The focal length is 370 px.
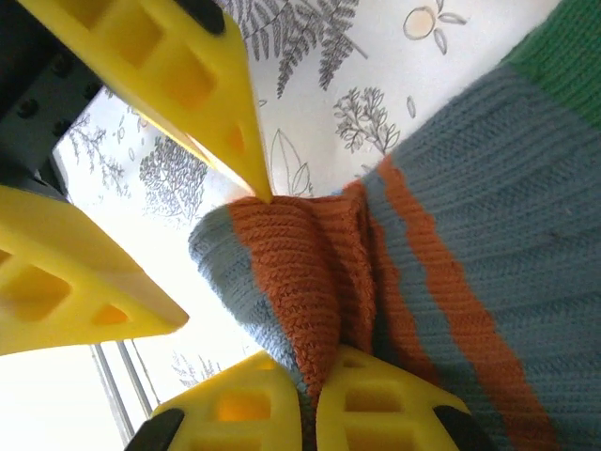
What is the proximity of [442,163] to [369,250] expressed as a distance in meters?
0.027

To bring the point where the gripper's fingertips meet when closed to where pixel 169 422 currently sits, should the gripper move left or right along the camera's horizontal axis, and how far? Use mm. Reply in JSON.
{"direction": "left", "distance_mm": 23}

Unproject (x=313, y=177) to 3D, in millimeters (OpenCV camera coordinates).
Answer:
(3, -16, 120)

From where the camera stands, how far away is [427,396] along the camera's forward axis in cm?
6.6

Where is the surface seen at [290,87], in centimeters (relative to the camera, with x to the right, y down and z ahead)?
(-0.4, -4.7, 12.5)

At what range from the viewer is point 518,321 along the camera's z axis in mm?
76

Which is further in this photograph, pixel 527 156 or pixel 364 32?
pixel 364 32

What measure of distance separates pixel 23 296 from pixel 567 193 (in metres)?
0.109

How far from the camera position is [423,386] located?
69 mm

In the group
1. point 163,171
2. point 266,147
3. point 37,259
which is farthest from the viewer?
point 163,171

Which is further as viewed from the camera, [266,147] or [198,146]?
[266,147]

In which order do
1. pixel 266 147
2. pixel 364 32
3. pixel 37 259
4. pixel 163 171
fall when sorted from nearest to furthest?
pixel 37 259 < pixel 364 32 < pixel 266 147 < pixel 163 171

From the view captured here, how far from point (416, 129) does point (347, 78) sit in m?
0.028

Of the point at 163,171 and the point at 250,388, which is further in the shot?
the point at 163,171

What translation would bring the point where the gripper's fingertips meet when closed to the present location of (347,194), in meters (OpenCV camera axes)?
(0.011, -0.044, 0.004)

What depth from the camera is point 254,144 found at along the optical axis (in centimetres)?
8.3

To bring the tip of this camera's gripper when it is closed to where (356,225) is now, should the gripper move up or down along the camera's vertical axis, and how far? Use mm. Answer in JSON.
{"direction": "up", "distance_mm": 35}

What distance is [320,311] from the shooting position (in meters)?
0.078

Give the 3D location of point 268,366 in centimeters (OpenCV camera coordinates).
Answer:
(-0.8, 3.1, 7.9)

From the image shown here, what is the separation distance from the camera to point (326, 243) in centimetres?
9.1

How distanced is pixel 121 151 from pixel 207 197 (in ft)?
0.272

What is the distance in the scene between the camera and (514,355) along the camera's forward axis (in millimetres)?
76

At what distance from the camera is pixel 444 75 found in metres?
0.092

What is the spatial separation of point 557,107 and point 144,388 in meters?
0.220

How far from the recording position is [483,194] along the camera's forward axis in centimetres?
7.8

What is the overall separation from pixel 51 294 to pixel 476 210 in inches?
3.59

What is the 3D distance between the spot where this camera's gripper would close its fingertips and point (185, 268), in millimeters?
95
